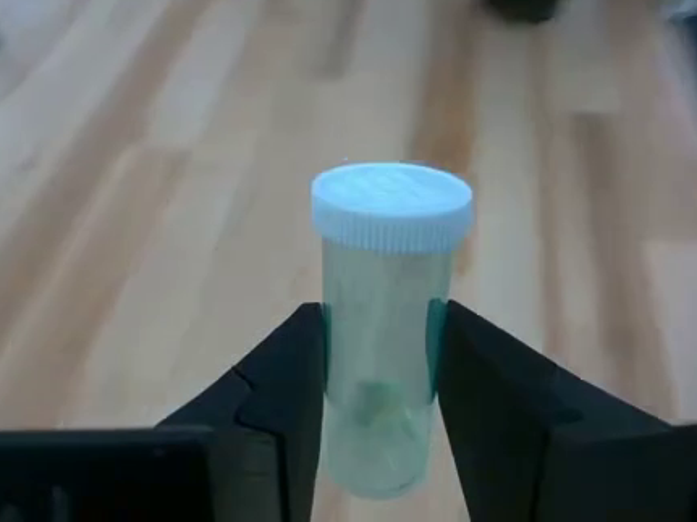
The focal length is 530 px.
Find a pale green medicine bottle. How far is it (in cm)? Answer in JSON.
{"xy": [374, 343], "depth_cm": 9.6}
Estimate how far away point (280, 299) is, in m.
0.266
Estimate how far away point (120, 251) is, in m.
0.290
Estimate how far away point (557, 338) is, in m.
0.243
